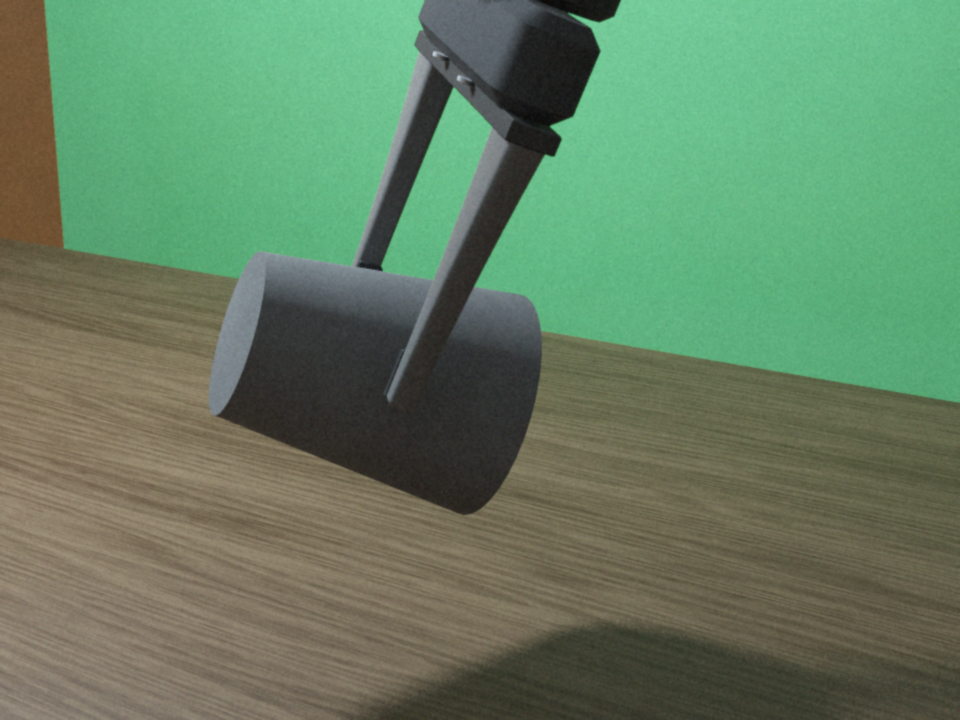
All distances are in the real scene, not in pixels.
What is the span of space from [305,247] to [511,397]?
703mm

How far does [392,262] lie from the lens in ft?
3.536

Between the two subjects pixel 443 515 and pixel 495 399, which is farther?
pixel 443 515

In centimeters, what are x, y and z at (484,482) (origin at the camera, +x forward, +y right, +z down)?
(44.8, 0.1, 3.8)

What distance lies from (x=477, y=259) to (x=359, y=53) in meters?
0.686

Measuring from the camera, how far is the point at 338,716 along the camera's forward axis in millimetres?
451

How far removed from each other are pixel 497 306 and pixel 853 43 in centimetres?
48.1

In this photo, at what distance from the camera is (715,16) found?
0.894 m

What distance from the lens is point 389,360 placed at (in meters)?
0.431

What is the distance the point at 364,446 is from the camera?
44.0 cm

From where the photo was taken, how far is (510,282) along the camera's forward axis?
102.4 centimetres

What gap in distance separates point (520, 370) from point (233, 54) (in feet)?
2.432

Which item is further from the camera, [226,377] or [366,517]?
[366,517]

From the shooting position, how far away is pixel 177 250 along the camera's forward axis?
3.931 ft

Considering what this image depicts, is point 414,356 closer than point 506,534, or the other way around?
point 414,356

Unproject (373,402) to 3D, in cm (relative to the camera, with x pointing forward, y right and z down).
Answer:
(43.2, -3.2, 1.3)

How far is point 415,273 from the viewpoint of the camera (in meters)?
1.068
